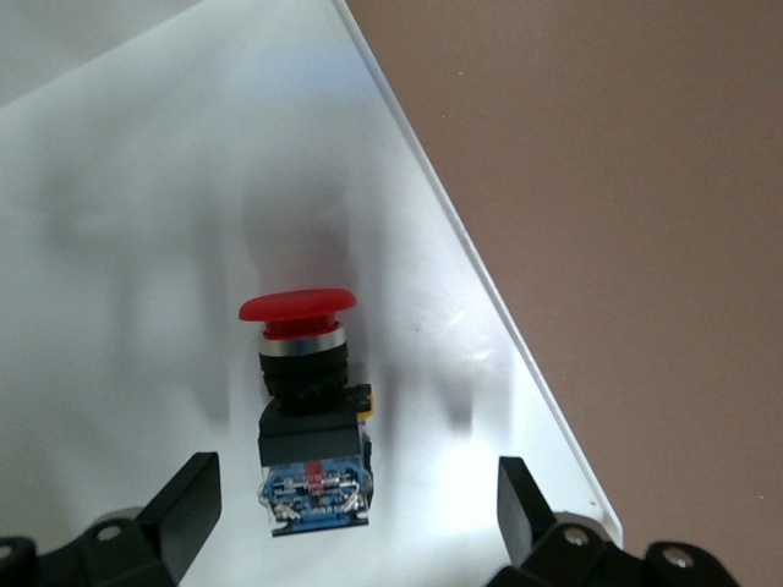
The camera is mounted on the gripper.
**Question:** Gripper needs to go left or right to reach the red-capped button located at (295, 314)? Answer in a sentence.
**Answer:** To line up with the red-capped button located at (295, 314), the gripper must shift left.

